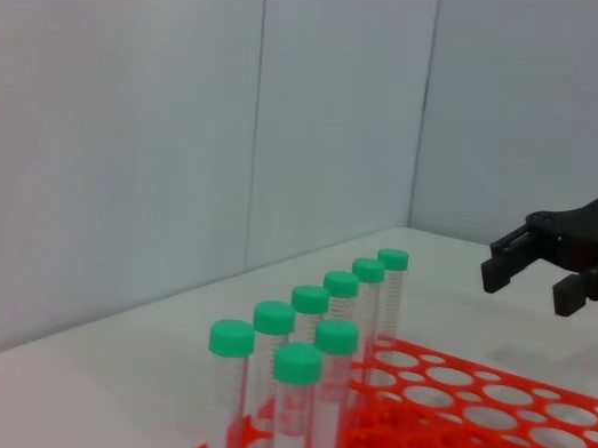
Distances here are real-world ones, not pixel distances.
Point column 534, row 374 lies at a distance from point column 193, row 52 of about 41.2 cm.
Point column 128, row 290 sits 64.3 cm from the camera.
The depth of point column 148, row 266 is 65.7 cm.
In the comparison between point column 286, row 374 and point column 193, row 52, the closer to the camera is point column 286, row 374.
The z-distance from the camera to point column 0, row 313 is 54.1 cm.
